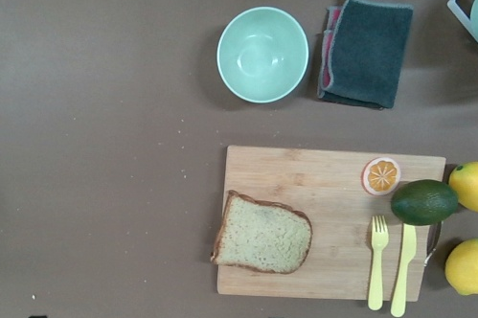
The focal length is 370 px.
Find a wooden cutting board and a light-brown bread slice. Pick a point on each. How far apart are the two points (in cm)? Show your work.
Wooden cutting board: at (314, 181), depth ≈ 56.1 cm
Light-brown bread slice: at (263, 236), depth ≈ 55.9 cm
Difference in the image plane ≈ 11.3 cm
Depth difference = 56.1 - 55.9 = 0.2 cm
Total distance = sqrt(difference in the image plane^2 + depth difference^2) = sqrt(11.3^2 + 0.2^2) = 11.3 cm
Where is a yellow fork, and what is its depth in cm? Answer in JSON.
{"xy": [378, 223], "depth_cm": 56.8}
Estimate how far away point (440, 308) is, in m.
0.616
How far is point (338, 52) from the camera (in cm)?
51.2
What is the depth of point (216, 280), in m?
0.608
